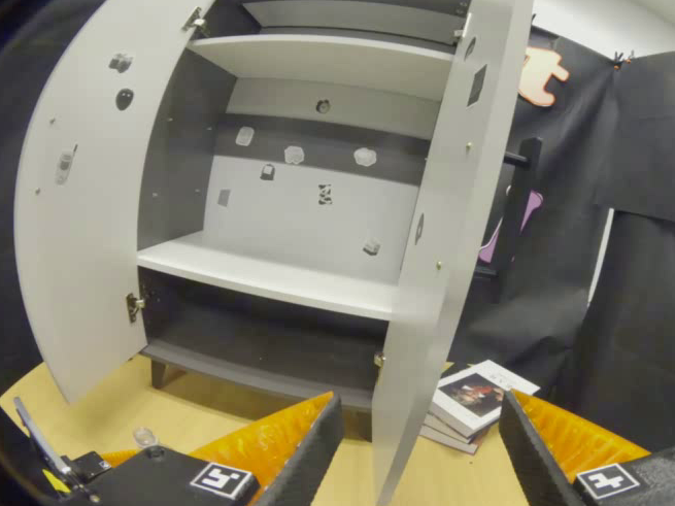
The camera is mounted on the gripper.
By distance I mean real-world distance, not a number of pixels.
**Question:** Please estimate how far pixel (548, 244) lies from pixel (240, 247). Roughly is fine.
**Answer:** 36 in.

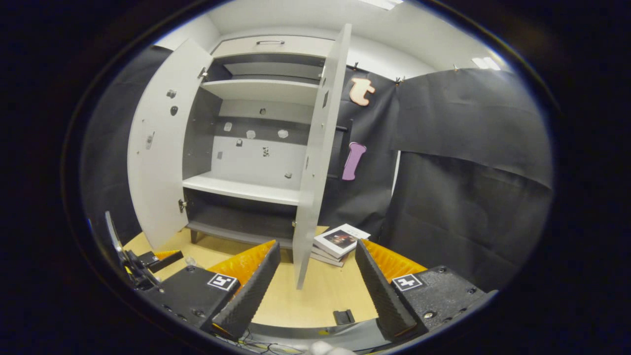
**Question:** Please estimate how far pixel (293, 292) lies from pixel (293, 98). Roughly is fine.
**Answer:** 35 in.

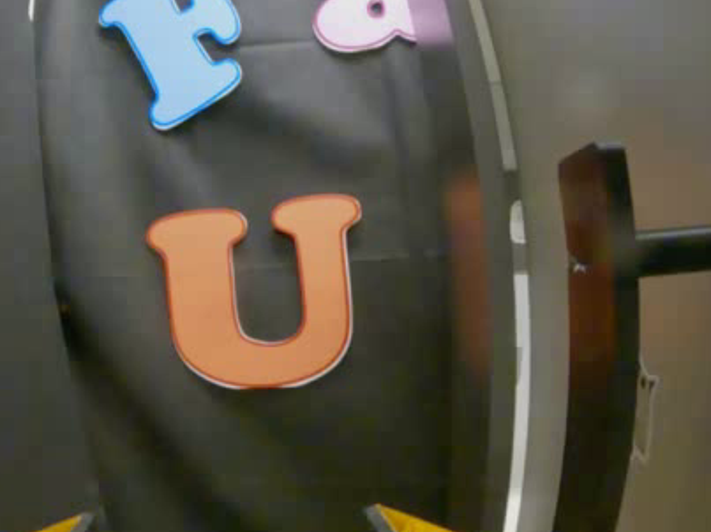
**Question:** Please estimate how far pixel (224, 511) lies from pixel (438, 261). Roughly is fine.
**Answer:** 23 in.

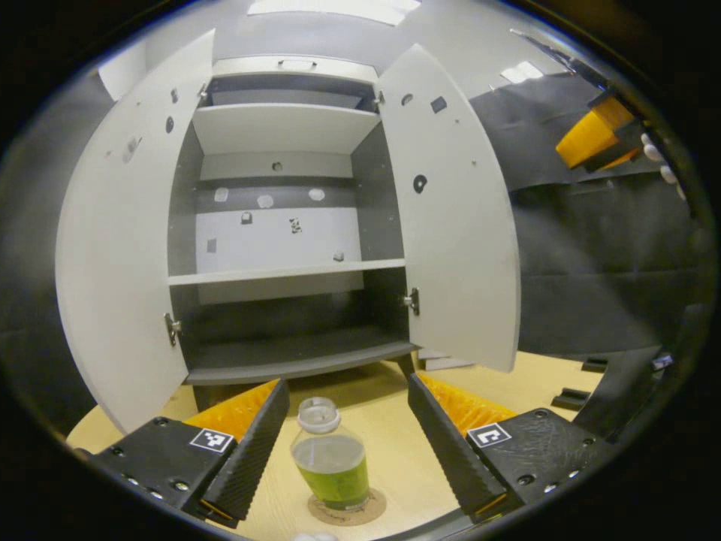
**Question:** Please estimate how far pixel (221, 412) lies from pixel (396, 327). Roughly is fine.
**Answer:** 18 in.

